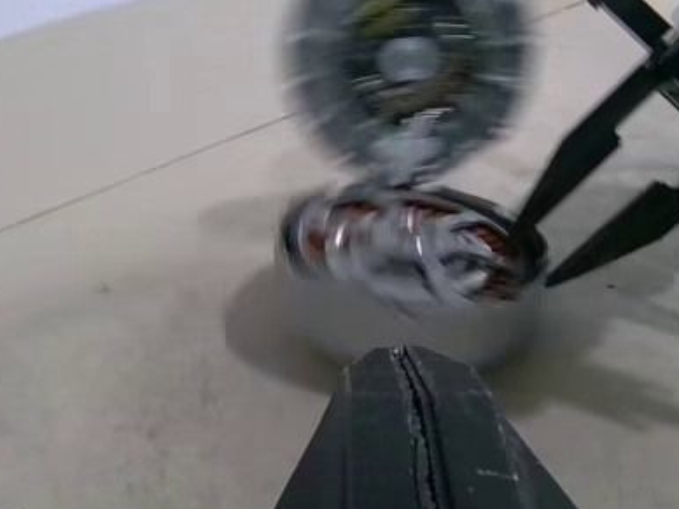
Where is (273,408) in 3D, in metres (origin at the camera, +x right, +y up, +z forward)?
(-0.021, -0.051, 0.224)

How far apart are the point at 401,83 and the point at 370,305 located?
75 mm

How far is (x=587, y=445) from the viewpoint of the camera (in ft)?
0.671

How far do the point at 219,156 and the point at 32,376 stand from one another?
175mm

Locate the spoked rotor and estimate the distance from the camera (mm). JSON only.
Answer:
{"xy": [417, 254], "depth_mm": 223}

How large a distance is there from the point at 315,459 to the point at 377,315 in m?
0.155

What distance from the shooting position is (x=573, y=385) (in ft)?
0.741

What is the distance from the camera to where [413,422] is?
0.237 feet

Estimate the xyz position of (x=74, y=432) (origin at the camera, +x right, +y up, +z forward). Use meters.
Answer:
(-0.087, -0.059, 0.224)

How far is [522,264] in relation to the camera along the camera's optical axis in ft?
0.753

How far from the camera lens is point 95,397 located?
0.237 metres

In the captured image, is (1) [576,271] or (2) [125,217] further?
(2) [125,217]

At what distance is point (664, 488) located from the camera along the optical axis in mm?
189

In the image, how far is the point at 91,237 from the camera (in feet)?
1.084

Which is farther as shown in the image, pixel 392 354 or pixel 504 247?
pixel 504 247

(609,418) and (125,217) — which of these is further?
(125,217)

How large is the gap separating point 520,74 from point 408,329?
9.4cm

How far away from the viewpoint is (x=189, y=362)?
248mm
